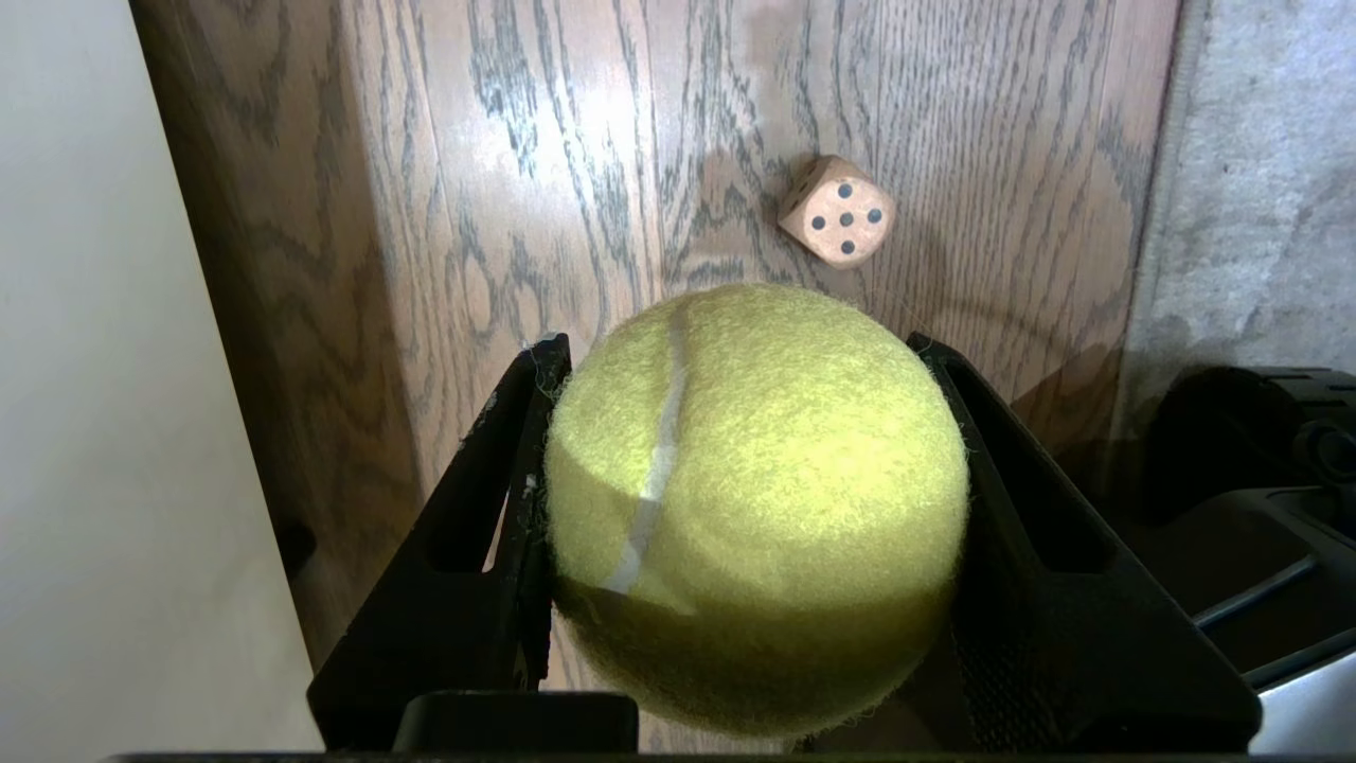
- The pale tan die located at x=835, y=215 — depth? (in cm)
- ~37.0 cm.
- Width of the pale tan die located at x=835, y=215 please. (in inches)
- ~2.2 in.
